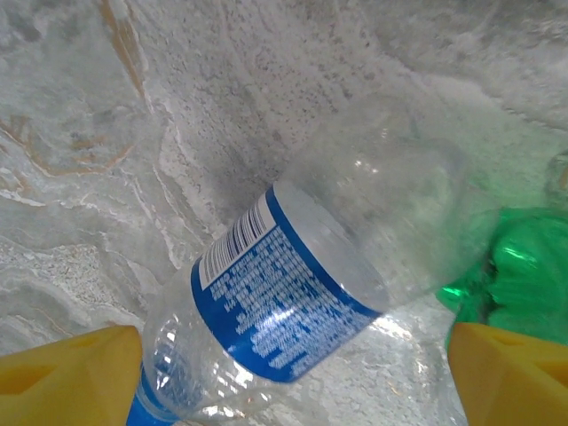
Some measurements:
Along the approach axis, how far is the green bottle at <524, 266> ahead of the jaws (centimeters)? 2.0 cm
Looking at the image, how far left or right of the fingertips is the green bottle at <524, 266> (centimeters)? right 7.1 cm
